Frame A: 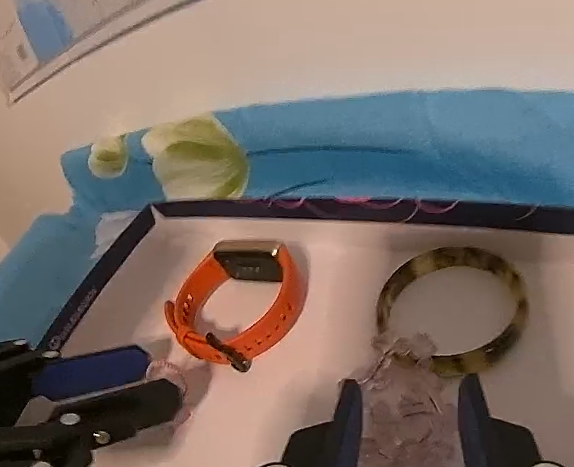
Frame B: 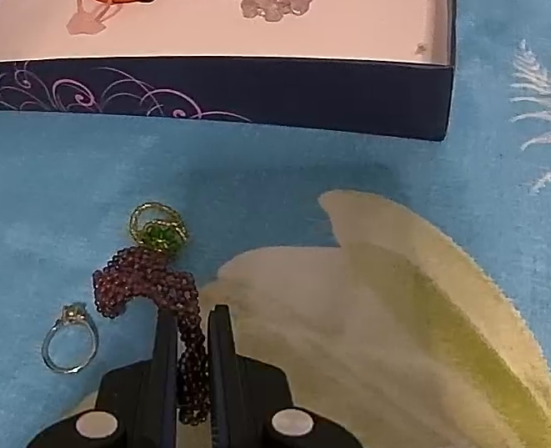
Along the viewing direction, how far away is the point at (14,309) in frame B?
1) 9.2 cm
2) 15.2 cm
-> 2) 15.2 cm
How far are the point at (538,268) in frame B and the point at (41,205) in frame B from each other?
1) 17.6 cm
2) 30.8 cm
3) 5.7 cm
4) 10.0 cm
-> 1) 17.6 cm
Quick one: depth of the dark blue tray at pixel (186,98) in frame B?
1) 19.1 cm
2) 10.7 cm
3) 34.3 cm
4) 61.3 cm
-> 1) 19.1 cm
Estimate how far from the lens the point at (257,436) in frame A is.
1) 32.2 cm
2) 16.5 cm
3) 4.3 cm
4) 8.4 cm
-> 2) 16.5 cm
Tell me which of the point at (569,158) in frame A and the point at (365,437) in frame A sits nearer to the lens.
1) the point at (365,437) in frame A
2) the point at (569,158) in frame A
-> 1) the point at (365,437) in frame A
